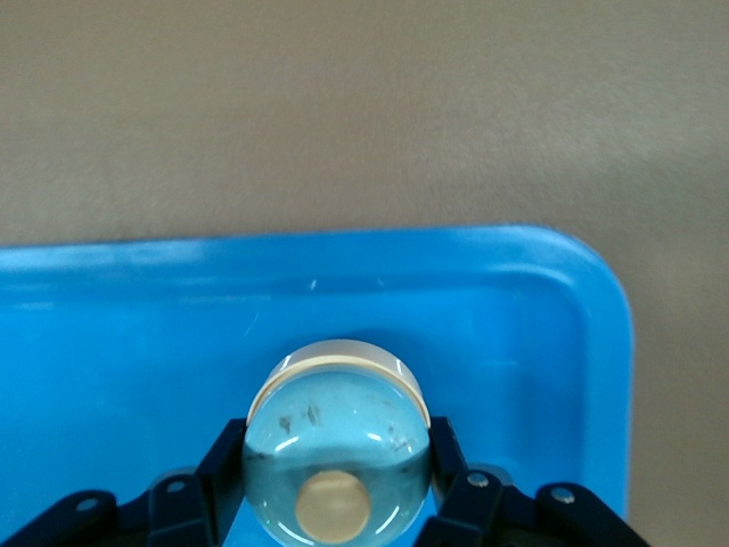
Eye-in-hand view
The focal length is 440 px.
**Question:** I'd like the distance from the camera to the spot at (47, 115).
**Answer:** About 164 mm

**Question:** how about the spot at (97, 34), is it farther than 300 mm from the camera
**Answer:** No

**Question:** What is the direct line distance between the spot at (619, 341) and the spot at (80, 304)?
**Answer:** About 193 mm

**Question:** Now find how far the spot at (215, 403) is from the spot at (563, 26).
**Answer:** About 190 mm

**Question:** What depth does the camera see the spot at (80, 304) at?
**Answer:** About 170 mm

**Question:** How much farther from the viewer is the spot at (215, 403) than the spot at (619, 341)?
**Answer:** About 40 mm

**Question:** The spot at (563, 26) — depth?
**Answer:** About 152 mm

**Question:** I need to know if the spot at (42, 101) is closer than 67 mm to the camera.
**Answer:** No

